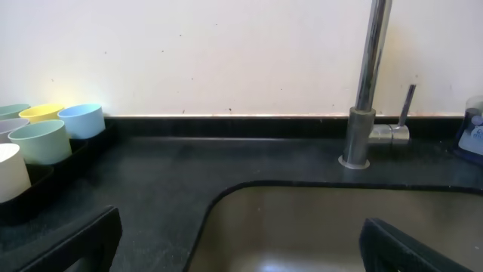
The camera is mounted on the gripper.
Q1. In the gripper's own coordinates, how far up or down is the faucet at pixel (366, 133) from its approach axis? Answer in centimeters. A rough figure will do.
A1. Down: 9 centimeters.

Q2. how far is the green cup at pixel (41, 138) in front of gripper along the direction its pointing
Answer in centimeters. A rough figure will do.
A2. Approx. 26 centimeters.

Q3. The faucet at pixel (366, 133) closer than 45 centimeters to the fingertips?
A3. Yes.

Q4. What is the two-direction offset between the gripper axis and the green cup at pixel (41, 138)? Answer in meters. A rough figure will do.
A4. Left: 0.32 meters / down: 0.11 meters.

